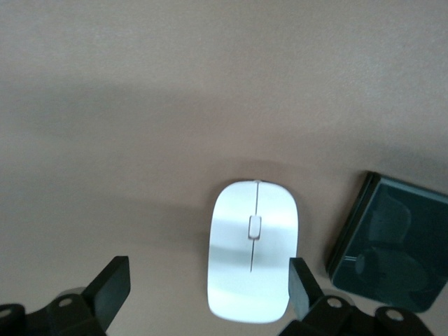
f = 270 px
How wide is the mouse, for grasping purposes? Answer in cm.
5.5cm wide.

What's the depth of the mouse in this frame? Answer in cm.
Estimated at 16.8cm.

